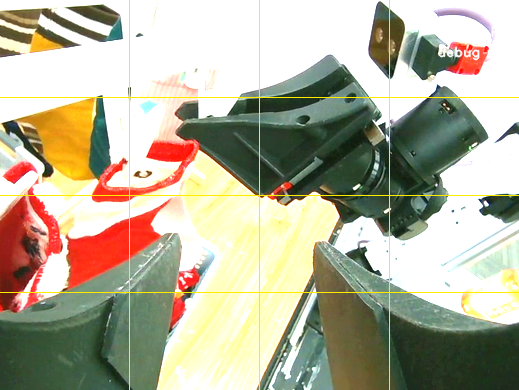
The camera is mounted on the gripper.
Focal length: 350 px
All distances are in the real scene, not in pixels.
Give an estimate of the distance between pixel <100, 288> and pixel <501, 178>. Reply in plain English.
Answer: About 44.7 cm, straight-line.
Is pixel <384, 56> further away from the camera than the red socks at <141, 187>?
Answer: yes
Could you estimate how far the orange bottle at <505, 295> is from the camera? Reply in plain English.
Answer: The camera is 79.0 cm from the orange bottle at <505, 295>.
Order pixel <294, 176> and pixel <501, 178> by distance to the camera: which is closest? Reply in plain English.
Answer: Pixel <294, 176> is in front.
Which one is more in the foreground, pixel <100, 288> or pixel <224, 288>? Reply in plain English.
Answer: That would be pixel <100, 288>.
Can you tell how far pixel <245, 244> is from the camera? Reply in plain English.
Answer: Around 72.4 cm.
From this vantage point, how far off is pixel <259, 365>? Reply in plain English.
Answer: About 58.2 cm.
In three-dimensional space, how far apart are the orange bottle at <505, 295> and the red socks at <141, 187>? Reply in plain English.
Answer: The distance is about 88.5 cm.
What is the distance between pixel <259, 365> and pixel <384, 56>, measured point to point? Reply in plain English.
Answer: Around 51.9 cm, point to point.
